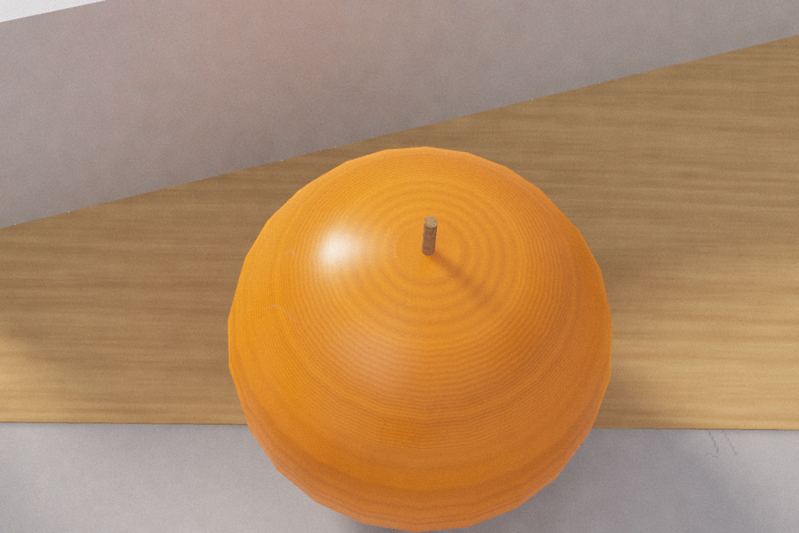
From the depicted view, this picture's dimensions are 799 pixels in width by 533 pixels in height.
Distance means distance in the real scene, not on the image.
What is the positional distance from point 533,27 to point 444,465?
0.139 m

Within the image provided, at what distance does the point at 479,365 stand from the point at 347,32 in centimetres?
10.9

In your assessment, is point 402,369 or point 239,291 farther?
point 239,291

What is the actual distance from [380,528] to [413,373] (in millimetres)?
74

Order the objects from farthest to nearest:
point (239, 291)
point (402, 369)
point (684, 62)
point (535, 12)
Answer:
1. point (684, 62)
2. point (535, 12)
3. point (239, 291)
4. point (402, 369)

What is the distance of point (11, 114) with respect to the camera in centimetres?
24.0

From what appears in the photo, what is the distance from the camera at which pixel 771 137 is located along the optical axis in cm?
29.8

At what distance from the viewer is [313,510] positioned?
241 millimetres

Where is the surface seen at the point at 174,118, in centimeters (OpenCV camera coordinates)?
(-5.9, -3.9, 26.0)

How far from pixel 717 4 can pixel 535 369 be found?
0.521 feet

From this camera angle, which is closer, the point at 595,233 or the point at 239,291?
the point at 239,291

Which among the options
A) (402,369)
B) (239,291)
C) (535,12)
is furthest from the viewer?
(535,12)

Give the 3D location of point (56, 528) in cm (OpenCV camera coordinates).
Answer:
(-8.3, 6.3, 23.8)

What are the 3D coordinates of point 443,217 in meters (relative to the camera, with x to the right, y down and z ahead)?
(0.008, -0.009, 0.191)

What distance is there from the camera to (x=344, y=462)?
0.617ft

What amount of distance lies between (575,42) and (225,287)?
0.122 meters

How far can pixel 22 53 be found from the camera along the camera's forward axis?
0.738 ft

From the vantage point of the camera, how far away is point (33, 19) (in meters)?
0.217

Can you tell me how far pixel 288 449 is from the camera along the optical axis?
196 millimetres

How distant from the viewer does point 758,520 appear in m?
0.243

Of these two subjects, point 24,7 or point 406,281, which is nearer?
point 406,281

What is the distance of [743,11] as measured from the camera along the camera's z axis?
0.298m

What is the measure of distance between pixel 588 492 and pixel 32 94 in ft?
0.546
